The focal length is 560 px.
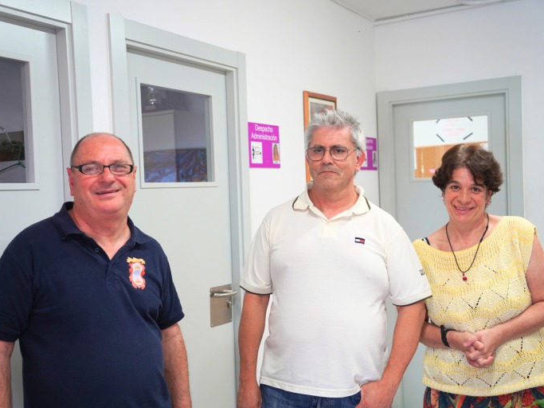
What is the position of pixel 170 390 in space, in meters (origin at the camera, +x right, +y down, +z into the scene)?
(-0.31, 0.57, 1.70)

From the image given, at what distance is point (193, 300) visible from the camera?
2358 mm

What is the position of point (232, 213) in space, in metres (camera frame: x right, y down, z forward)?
(-0.18, 0.05, 2.57)

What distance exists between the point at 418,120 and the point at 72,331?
2.90 meters

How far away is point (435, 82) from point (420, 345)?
1.69 metres

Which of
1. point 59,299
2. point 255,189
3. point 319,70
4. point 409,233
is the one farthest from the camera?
point 409,233

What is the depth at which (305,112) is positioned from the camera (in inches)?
119

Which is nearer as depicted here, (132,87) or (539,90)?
(132,87)

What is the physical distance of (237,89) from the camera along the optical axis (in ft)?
8.33

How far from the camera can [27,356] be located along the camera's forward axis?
138 cm

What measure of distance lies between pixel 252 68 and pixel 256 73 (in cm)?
3

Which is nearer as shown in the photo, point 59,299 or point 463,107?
point 59,299

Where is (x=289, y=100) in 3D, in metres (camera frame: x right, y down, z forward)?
(0.09, -0.54, 2.91)

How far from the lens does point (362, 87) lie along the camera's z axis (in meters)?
3.63

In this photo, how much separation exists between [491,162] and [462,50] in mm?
1979

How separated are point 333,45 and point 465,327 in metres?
2.06

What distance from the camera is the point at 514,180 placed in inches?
132

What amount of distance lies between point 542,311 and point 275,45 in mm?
1757

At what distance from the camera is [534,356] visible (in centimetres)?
175

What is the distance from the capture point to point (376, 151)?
3.79 m

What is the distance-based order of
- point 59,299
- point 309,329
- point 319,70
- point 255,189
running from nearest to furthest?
1. point 59,299
2. point 309,329
3. point 255,189
4. point 319,70

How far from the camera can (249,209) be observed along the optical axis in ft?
8.54

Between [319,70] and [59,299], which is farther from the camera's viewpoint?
[319,70]
